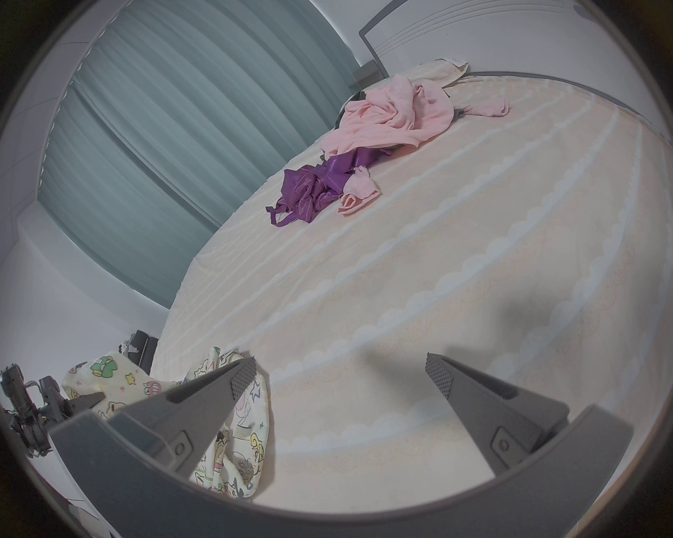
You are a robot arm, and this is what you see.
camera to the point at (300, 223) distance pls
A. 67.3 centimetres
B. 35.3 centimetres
B. 35.3 centimetres
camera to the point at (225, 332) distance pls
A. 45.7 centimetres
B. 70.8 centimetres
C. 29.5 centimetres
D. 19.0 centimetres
C. 29.5 centimetres
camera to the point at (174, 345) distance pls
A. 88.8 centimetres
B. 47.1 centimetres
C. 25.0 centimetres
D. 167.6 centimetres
B. 47.1 centimetres
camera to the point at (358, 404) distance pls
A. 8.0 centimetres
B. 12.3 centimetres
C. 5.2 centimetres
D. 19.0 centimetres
B. 12.3 centimetres
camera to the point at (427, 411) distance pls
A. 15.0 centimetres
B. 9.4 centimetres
B. 9.4 centimetres
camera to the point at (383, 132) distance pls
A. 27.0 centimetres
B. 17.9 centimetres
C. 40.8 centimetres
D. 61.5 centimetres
A. 27.0 centimetres
